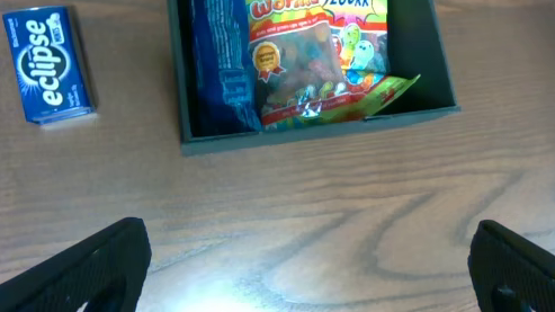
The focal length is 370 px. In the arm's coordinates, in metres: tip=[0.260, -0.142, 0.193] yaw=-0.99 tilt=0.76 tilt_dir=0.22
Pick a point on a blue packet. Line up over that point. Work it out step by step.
Blue packet: at (220, 25)
Where the gripper would land: (221, 212)
Error right in the image ≈ -0.014 m
Error up in the image ≈ 0.135 m
Image right, in the arm's axes = (cos(yaw), sin(yaw)) = (cos(-0.99), sin(-0.99)) = (0.549, -0.836)
Image up, in the arm's axes = (-sin(yaw), cos(yaw)) = (0.836, 0.549)
Move = error right * image right + error up * image up = -0.014 * (0.549, -0.836) + 0.135 * (0.836, 0.549) = (0.105, 0.086) m
Goal = tip + move = (0.260, -0.142) + (0.105, 0.086) = (0.365, -0.056) m
Length of the move = sqrt(0.105^2 + 0.086^2) = 0.136 m
Lined up already (within 0.02 m)? 0.136 >= 0.02, so no
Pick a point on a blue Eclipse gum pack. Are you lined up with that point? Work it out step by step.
Blue Eclipse gum pack: at (42, 42)
Where the gripper would land: (221, 212)
Error right in the image ≈ -0.132 m
Error up in the image ≈ 0.114 m
Image right, in the arm's axes = (cos(yaw), sin(yaw)) = (cos(-0.99), sin(-0.99)) = (0.549, -0.836)
Image up, in the arm's axes = (-sin(yaw), cos(yaw)) = (0.836, 0.549)
Move = error right * image right + error up * image up = -0.132 * (0.549, -0.836) + 0.114 * (0.836, 0.549) = (0.023, 0.173) m
Goal = tip + move = (0.260, -0.142) + (0.023, 0.173) = (0.283, 0.031) m
Length of the move = sqrt(0.023^2 + 0.173^2) = 0.175 m
Lined up (within 0.02 m)? 0.175 >= 0.02, so no
